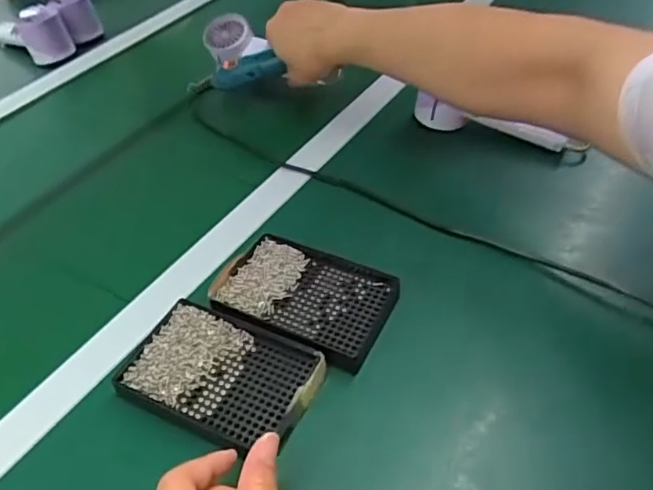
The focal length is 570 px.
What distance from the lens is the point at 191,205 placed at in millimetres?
725

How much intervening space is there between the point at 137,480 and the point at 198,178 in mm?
366

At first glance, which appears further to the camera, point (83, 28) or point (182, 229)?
point (83, 28)

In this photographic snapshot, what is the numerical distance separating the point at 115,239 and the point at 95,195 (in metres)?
0.063

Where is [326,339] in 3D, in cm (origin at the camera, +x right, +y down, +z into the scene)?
(0.0, 7.5, 44.9)

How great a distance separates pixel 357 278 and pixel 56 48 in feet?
2.130

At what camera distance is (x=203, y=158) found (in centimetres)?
68.1

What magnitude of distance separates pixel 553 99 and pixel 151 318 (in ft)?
1.279

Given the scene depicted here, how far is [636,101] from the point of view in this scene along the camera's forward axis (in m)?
0.362

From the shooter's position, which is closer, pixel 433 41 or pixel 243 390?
pixel 243 390

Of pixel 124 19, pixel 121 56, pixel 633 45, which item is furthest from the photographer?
pixel 124 19

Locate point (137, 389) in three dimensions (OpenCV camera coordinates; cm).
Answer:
(-14.1, 10.8, 42.4)

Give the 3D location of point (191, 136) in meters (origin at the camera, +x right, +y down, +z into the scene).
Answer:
(-0.159, -0.127, 0.667)

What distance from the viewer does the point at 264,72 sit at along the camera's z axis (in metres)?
0.680

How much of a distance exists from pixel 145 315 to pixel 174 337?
78 mm

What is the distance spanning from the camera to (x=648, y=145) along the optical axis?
36.4 cm

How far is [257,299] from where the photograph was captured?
47.9 cm

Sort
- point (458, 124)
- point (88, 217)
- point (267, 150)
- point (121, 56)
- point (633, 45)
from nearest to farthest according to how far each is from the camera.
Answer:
point (633, 45)
point (458, 124)
point (88, 217)
point (267, 150)
point (121, 56)

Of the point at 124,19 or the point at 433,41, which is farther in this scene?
the point at 124,19

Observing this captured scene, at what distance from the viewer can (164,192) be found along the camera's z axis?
716 millimetres

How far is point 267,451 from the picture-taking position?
0.329m

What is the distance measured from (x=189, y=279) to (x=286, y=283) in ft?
0.376

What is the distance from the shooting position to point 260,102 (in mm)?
735
